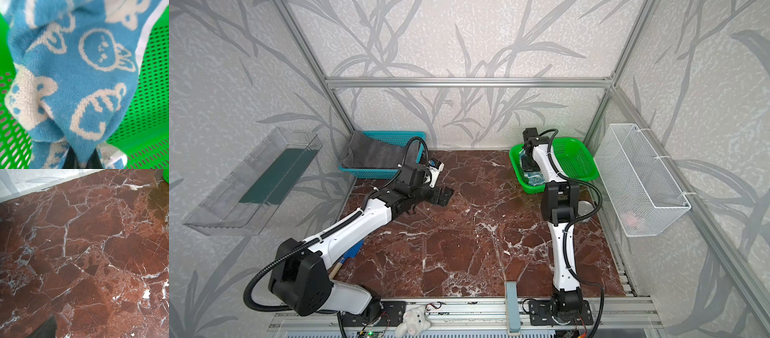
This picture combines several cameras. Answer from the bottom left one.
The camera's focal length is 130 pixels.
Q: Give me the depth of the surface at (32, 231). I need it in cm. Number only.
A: 36.1
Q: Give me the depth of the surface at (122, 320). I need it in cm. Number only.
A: 24.7
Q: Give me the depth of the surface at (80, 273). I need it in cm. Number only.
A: 29.9
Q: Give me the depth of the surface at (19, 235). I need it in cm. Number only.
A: 36.2
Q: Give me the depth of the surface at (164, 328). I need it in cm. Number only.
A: 22.4
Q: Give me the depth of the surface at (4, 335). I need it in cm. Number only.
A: 28.4
